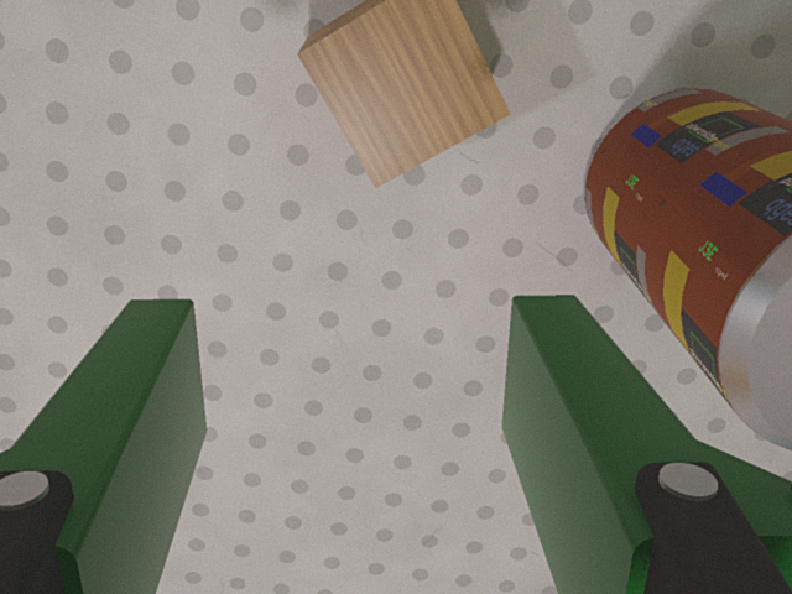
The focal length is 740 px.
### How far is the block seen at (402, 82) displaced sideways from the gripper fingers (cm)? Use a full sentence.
The TCP must translate sideways to align with the block seen at (402, 82), by 1.5 centimetres right.

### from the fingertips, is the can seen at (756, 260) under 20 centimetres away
Yes.

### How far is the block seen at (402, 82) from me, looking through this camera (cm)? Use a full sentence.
From the lens, the block seen at (402, 82) is about 21.1 centimetres away.

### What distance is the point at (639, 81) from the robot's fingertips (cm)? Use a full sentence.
The separation between the fingertips and the point at (639, 81) measures 19.3 centimetres.

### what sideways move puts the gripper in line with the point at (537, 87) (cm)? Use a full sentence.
The lateral shift required before the jaws line up with the point at (537, 87) is 6.4 centimetres right.

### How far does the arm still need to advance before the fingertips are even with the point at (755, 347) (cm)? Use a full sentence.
The remaining forward travel before the fingers are even with the point at (755, 347) is 4.4 centimetres.

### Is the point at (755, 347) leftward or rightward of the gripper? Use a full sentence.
To center on the point at (755, 347), the arm must translate right.

